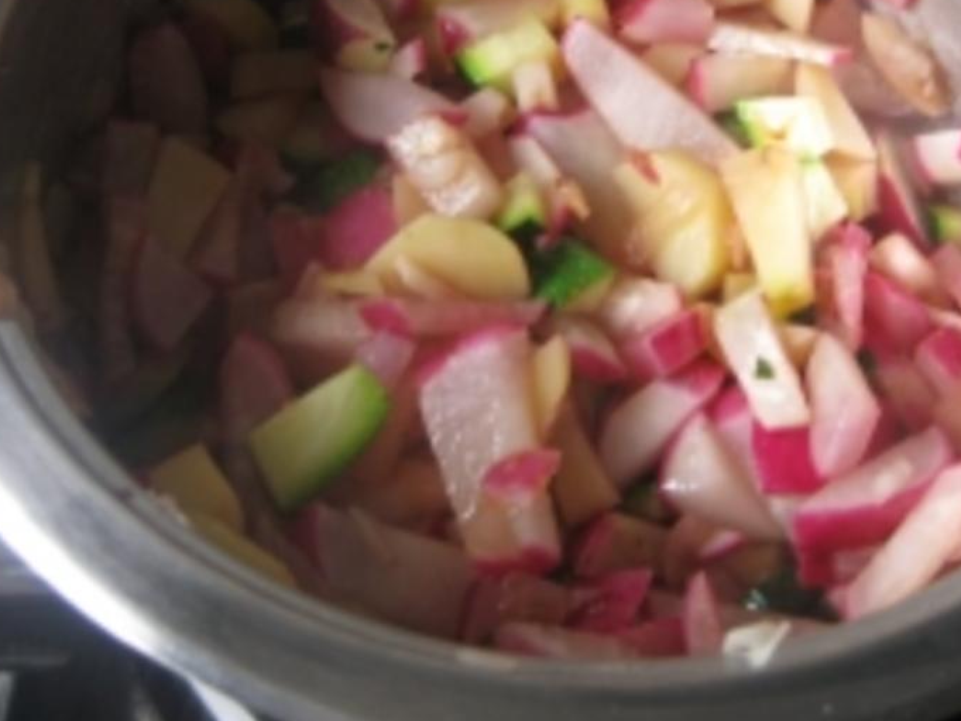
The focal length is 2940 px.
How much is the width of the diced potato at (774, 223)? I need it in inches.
Best guess: 0.4 in.

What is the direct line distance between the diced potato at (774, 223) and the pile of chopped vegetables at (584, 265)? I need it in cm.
I get 3.0 cm.

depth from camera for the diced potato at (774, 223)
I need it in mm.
Maybe 453 mm.

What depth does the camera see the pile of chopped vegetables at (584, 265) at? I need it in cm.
Approximately 45.0 cm.

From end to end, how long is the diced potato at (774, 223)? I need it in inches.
1.0 in.

